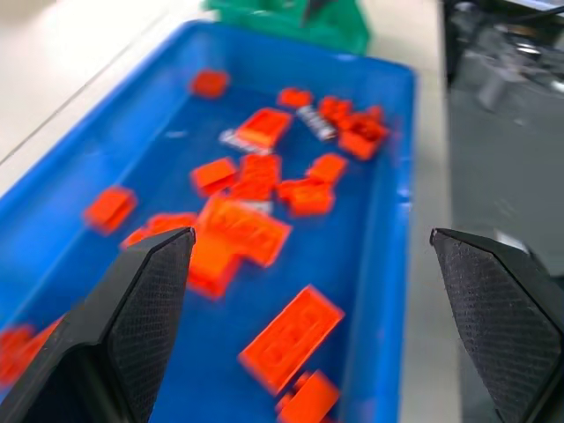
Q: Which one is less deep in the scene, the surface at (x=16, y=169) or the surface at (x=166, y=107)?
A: surface at (x=16, y=169)
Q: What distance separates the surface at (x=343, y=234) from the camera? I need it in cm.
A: 26.4
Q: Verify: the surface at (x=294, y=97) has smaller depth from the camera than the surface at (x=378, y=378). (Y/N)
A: N
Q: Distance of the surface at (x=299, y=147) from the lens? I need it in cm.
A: 32.5
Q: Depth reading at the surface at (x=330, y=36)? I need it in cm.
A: 33.6
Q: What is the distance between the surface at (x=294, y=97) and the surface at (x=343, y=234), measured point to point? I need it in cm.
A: 16.8
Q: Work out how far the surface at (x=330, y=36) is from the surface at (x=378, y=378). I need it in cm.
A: 30.8
